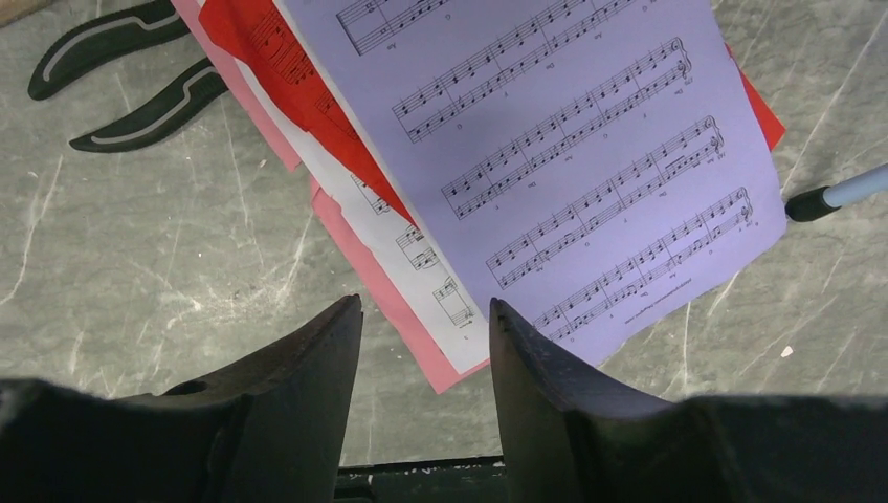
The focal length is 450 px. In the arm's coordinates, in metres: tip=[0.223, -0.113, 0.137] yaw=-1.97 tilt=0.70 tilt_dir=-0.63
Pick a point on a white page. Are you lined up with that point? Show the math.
White page: pixel (418, 267)
Spot straight below the gripper: (393, 241)
Error right in the picture ~ 0.015 m
Error up in the picture ~ -0.017 m
Picture right, in the arm's axes = (cos(yaw), sin(yaw)) = (cos(-1.97), sin(-1.97)) = (-0.389, -0.921)
Picture up, in the arm's axes = (-sin(yaw), cos(yaw)) = (0.921, -0.389)
Move = error right * picture right + error up * picture up = 0.015 * (-0.389, -0.921) + (-0.017) * (0.921, -0.389) = (-0.021, -0.007) m
Goal = tip + move = (0.223, -0.113) + (-0.021, -0.007) = (0.202, -0.120) m
Length of the move = sqrt((-0.021)**2 + (-0.007)**2) = 0.022 m
Lined up (within 0.02 m)? 0.022 >= 0.02, so no
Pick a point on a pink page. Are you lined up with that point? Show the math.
Pink page: pixel (413, 332)
Spot straight below the gripper: (393, 241)
Error right in the picture ~ 0.013 m
Error up in the picture ~ -0.061 m
Picture right, in the arm's axes = (cos(yaw), sin(yaw)) = (cos(-1.97), sin(-1.97)) = (-0.389, -0.921)
Picture up, in the arm's axes = (-sin(yaw), cos(yaw)) = (0.921, -0.389)
Move = error right * picture right + error up * picture up = 0.013 * (-0.389, -0.921) + (-0.061) * (0.921, -0.389) = (-0.061, 0.012) m
Goal = tip + move = (0.223, -0.113) + (-0.061, 0.012) = (0.162, -0.101) m
Length of the move = sqrt((-0.061)**2 + 0.012**2) = 0.062 m
Lined up (within 0.02 m)? 0.062 >= 0.02, so no
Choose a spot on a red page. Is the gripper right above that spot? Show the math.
Red page: pixel (251, 33)
Spot straight below the gripper: (393, 241)
Error right in the picture ~ -0.069 m
Error up in the picture ~ 0.107 m
Picture right, in the arm's axes = (cos(yaw), sin(yaw)) = (cos(-1.97), sin(-1.97)) = (-0.389, -0.921)
Picture up, in the arm's axes = (-sin(yaw), cos(yaw)) = (0.921, -0.389)
Move = error right * picture right + error up * picture up = -0.069 * (-0.389, -0.921) + 0.107 * (0.921, -0.389) = (0.125, 0.022) m
Goal = tip + move = (0.223, -0.113) + (0.125, 0.022) = (0.348, -0.091) m
Length of the move = sqrt(0.125**2 + 0.022**2) = 0.127 m
Lined up (within 0.02 m)? 0.127 >= 0.02, so no
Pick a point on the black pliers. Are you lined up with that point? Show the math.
Black pliers: pixel (109, 43)
Spot straight below the gripper: (393, 241)
Error right in the picture ~ -0.140 m
Error up in the picture ~ 0.102 m
Picture right, in the arm's axes = (cos(yaw), sin(yaw)) = (cos(-1.97), sin(-1.97)) = (-0.389, -0.921)
Picture up, in the arm's axes = (-sin(yaw), cos(yaw)) = (0.921, -0.389)
Move = error right * picture right + error up * picture up = -0.140 * (-0.389, -0.921) + 0.102 * (0.921, -0.389) = (0.148, 0.089) m
Goal = tip + move = (0.223, -0.113) + (0.148, 0.089) = (0.371, -0.024) m
Length of the move = sqrt(0.148**2 + 0.089**2) = 0.173 m
Lined up (within 0.02 m)? 0.173 >= 0.02, so no
